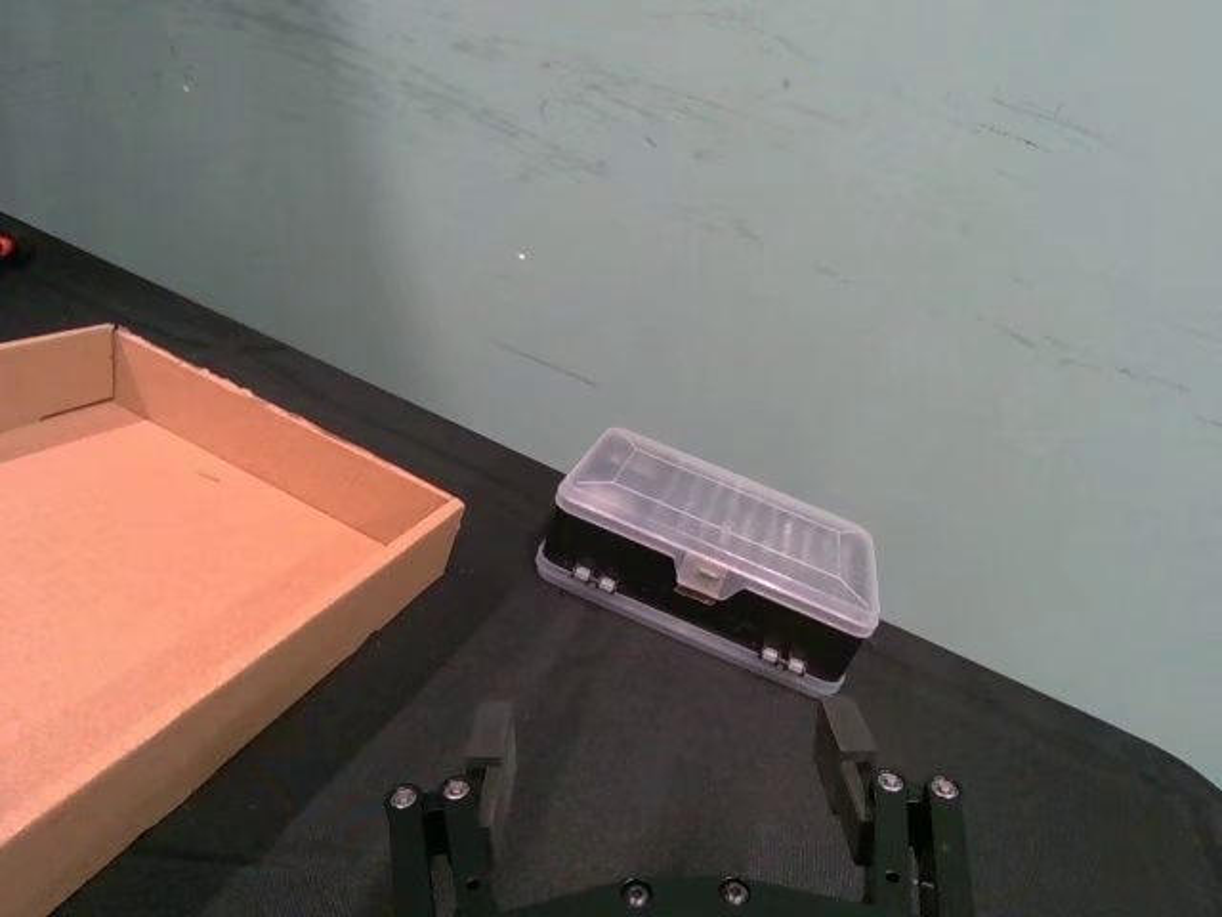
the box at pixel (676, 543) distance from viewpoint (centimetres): 34
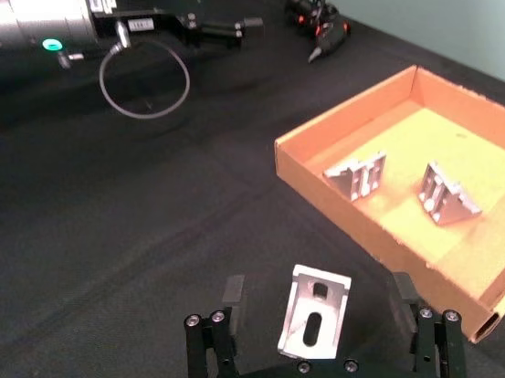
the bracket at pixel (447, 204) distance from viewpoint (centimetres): 27
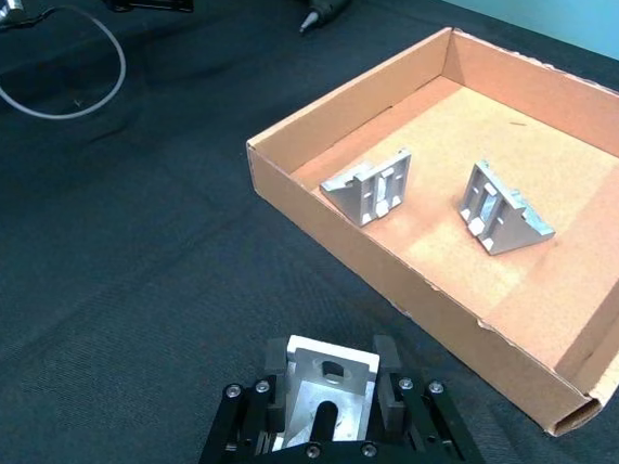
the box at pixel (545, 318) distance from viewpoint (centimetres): 21
